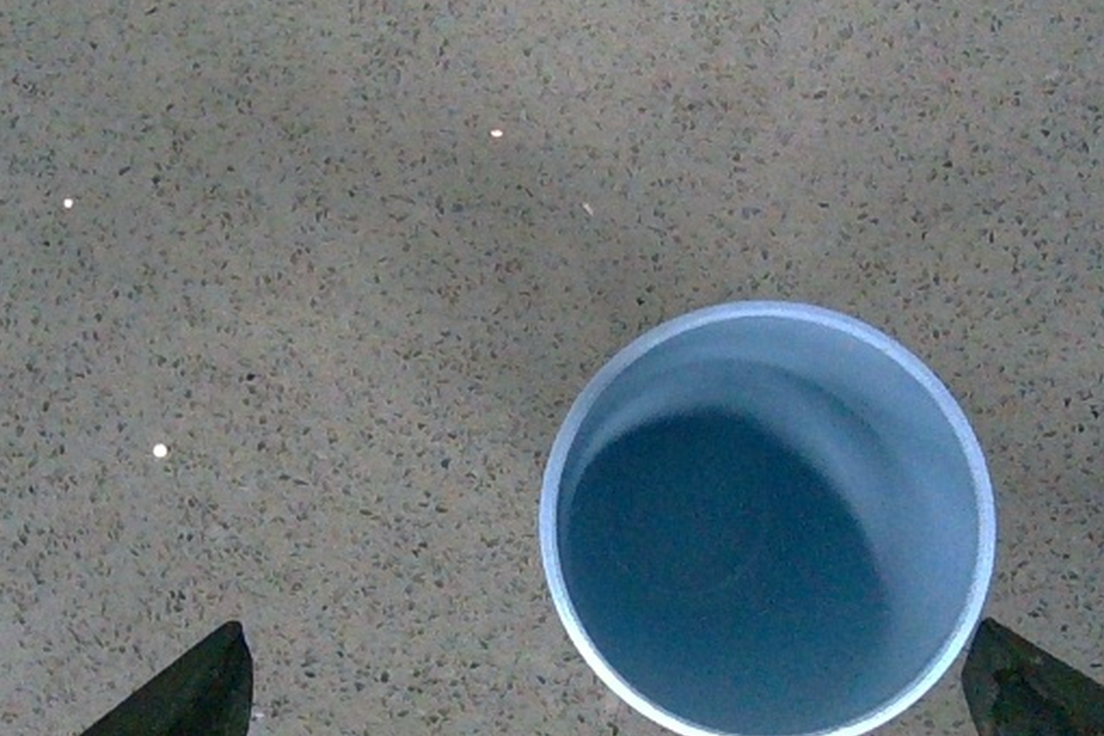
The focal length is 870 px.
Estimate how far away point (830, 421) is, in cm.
18.8
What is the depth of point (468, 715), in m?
0.247
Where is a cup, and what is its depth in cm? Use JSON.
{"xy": [769, 518], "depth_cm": 24.5}
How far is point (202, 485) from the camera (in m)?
0.257
